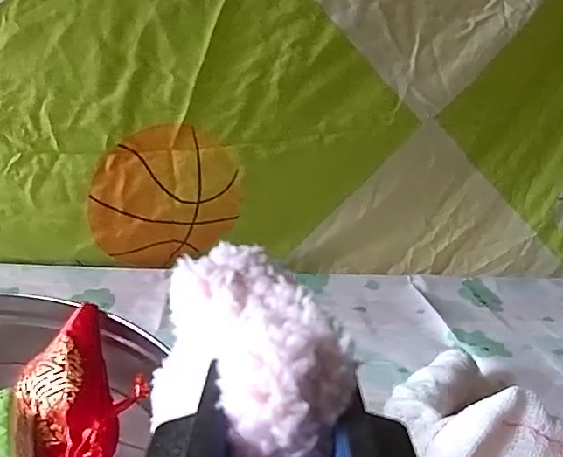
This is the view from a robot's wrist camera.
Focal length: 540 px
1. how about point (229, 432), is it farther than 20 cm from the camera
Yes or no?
No.
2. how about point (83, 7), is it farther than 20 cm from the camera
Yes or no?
Yes.
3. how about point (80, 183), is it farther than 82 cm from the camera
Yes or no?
No.
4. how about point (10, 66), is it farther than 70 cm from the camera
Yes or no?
No.
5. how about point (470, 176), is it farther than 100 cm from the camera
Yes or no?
No.
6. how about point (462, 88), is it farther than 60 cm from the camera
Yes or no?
No.
